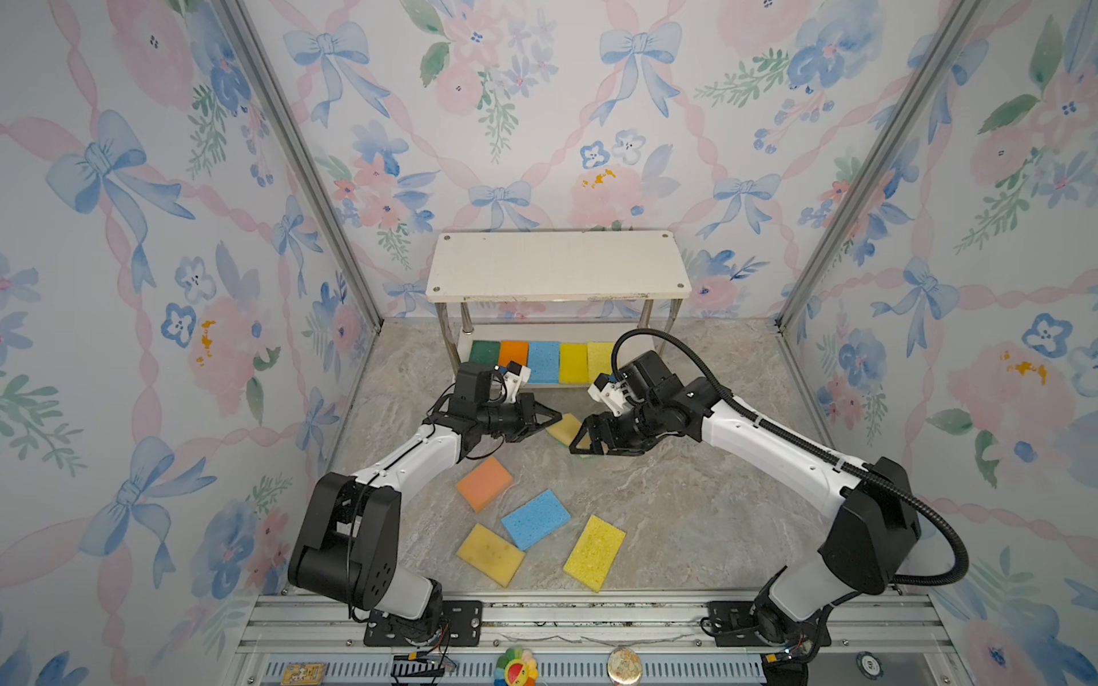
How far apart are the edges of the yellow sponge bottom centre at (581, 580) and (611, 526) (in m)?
0.11
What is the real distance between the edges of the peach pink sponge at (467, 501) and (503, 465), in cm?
10.3
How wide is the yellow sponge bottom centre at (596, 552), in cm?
7.9
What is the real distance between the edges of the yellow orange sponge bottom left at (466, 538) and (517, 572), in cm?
11.8
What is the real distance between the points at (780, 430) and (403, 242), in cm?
94.0
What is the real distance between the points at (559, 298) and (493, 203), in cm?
35.2
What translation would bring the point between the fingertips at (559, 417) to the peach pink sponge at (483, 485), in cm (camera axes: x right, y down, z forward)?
-16.0, 15.4, 6.6
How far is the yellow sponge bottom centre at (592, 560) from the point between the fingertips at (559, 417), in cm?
27.9
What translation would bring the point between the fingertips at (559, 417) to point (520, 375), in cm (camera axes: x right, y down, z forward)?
-7.5, -8.3, -1.7
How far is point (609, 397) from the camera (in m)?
0.77
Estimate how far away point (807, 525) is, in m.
0.87
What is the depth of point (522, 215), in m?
1.02
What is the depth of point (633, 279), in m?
0.82
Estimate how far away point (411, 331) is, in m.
1.22
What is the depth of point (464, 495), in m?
0.89
